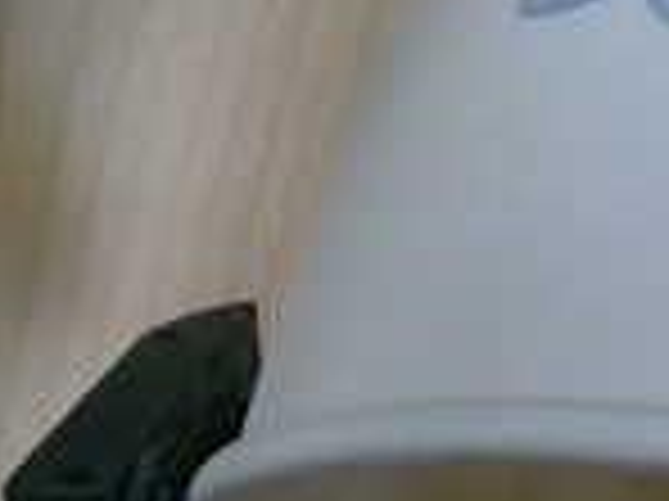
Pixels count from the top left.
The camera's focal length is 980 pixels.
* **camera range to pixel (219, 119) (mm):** 190
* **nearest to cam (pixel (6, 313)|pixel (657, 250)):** pixel (657, 250)
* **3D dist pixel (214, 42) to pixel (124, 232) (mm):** 40
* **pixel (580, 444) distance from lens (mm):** 46
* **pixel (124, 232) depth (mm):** 183
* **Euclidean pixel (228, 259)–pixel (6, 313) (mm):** 39
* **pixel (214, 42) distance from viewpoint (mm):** 194
